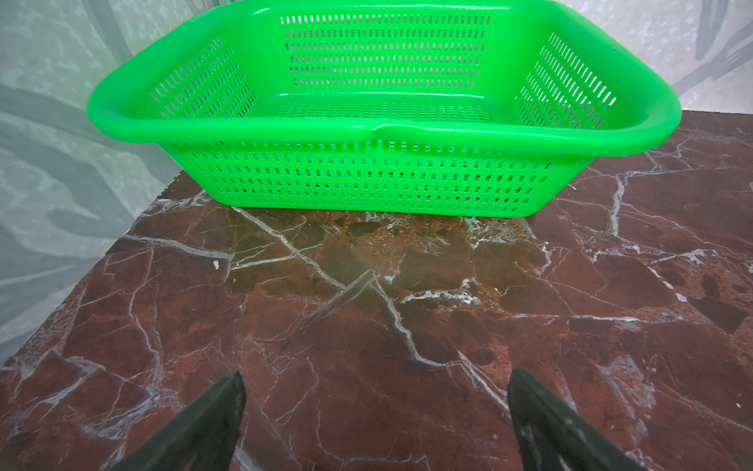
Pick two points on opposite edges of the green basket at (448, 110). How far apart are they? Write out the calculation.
Physical size ≈ 34.8 cm
Opposite edges: (87, 108), (680, 108)
Size in the image = 680 − 87 = 593 px
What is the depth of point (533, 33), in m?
0.28
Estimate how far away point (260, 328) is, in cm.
17.8
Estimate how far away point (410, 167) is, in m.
0.17
